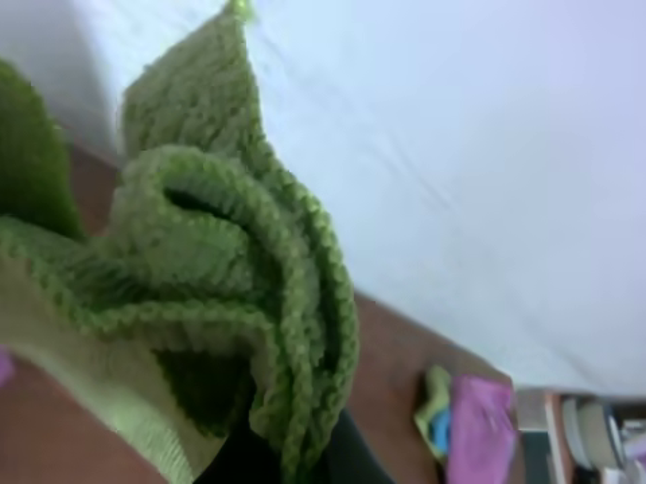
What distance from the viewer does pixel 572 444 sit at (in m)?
1.234

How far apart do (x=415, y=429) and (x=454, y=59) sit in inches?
19.18

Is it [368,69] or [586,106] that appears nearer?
[368,69]

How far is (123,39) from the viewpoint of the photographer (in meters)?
0.273

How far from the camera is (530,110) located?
34.9 cm

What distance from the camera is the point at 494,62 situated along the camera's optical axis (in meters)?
0.309

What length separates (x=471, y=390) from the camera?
626 millimetres

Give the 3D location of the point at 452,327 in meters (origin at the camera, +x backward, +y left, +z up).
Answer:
(-0.768, -0.222, -0.147)

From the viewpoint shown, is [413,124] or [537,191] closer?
[413,124]

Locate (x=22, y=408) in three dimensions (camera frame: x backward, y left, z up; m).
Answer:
(-0.240, 0.175, -0.097)

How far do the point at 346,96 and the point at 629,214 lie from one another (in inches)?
14.05

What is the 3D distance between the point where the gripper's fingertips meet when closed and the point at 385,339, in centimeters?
53.4

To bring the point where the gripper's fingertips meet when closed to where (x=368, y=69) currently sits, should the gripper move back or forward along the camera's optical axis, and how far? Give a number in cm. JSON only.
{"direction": "forward", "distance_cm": 21.1}

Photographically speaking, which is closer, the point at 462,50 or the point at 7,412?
the point at 7,412

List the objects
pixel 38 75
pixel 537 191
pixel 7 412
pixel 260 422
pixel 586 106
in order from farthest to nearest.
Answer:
pixel 537 191 > pixel 586 106 > pixel 38 75 > pixel 7 412 > pixel 260 422

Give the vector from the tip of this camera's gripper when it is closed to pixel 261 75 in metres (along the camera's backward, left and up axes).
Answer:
(-0.208, 0.036, 0.150)

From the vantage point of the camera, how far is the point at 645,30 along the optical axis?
297mm

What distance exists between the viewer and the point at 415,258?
54.9cm

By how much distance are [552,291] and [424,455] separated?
29.8 cm

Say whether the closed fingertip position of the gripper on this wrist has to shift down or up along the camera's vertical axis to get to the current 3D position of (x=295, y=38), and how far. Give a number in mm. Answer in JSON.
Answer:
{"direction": "up", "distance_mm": 166}

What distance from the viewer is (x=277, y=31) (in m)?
0.276

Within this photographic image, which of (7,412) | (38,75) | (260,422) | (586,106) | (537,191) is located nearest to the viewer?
(260,422)

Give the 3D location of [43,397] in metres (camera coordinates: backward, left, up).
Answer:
(-0.251, 0.169, -0.094)

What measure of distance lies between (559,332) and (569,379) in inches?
16.32

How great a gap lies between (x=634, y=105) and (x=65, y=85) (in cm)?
42.5

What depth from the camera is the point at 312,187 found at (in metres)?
0.415

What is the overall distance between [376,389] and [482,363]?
1.483ft
